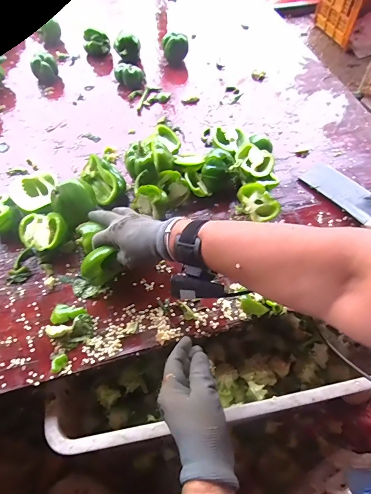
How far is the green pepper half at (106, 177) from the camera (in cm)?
55.5
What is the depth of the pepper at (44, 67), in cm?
73.8
